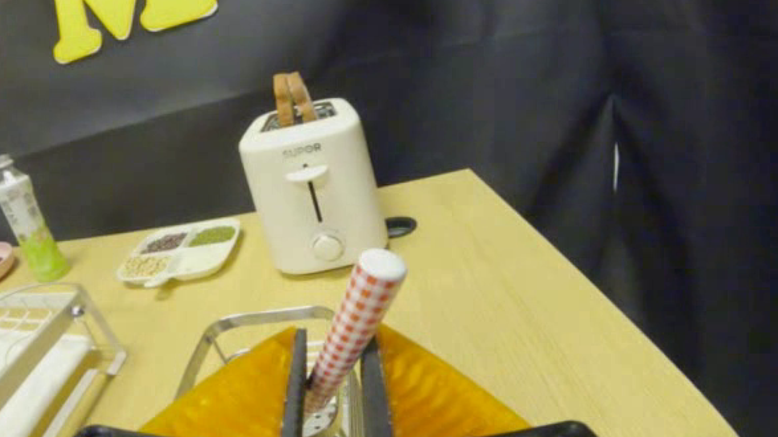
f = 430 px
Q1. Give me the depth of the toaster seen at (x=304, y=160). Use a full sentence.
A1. In camera coordinates, the toaster seen at (x=304, y=160) has a depth of 39.6 cm.

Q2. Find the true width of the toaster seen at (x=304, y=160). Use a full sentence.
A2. The width across the toaster seen at (x=304, y=160) works out to 12.1 cm.

